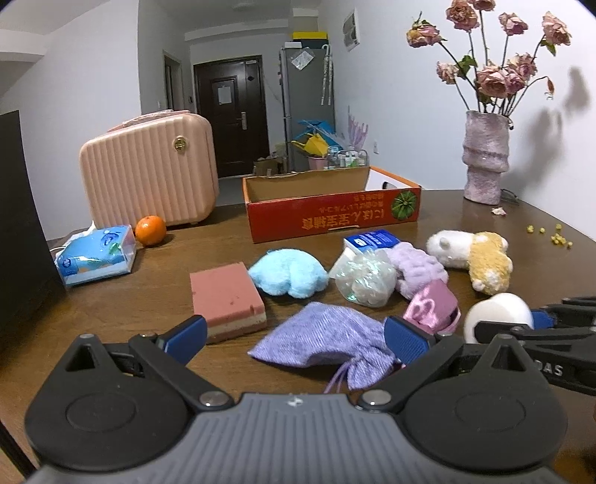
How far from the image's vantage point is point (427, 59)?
99.7 cm

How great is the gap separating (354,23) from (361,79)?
529mm

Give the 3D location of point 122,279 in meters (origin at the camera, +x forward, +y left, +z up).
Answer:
(0.388, 0.283, -0.049)

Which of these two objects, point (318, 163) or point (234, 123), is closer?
point (318, 163)

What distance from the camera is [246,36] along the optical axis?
141.97 inches

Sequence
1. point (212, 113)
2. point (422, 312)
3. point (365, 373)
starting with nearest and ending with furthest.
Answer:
point (365, 373), point (422, 312), point (212, 113)

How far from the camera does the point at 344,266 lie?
307 millimetres

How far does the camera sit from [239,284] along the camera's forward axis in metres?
0.303

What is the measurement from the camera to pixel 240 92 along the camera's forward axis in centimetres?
410.4

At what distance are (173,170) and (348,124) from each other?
7.515ft

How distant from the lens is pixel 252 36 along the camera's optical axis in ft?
11.877

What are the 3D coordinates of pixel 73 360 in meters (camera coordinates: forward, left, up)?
(0.065, 0.075, -0.038)

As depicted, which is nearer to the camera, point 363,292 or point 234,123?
point 363,292

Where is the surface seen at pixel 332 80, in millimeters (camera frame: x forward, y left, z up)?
(2667, -394, 1871)

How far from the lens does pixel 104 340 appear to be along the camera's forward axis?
0.859 feet

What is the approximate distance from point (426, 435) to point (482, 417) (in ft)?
0.050

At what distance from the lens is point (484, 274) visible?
0.277 meters

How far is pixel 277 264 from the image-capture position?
1.075 ft

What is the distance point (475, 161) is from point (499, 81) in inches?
9.90

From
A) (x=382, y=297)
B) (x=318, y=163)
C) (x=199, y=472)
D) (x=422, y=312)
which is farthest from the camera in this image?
(x=318, y=163)

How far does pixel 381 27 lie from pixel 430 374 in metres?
1.977

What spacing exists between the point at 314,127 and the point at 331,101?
0.594 m
